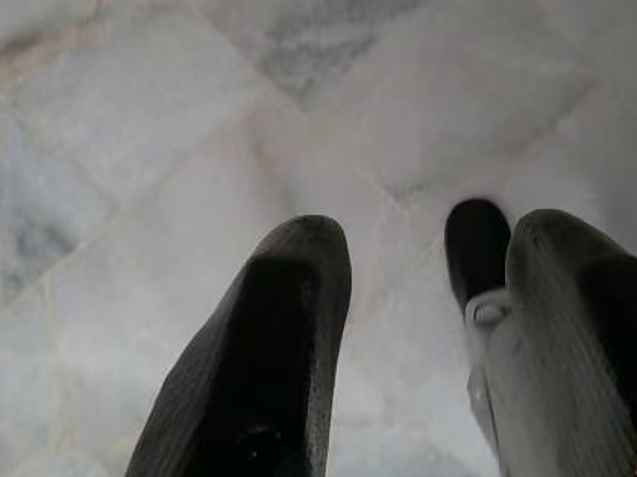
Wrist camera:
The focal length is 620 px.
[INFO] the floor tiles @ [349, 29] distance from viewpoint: 67.2 cm.
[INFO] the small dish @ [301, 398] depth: Not found.
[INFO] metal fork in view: Nope.
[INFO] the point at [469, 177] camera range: 64.9 cm.
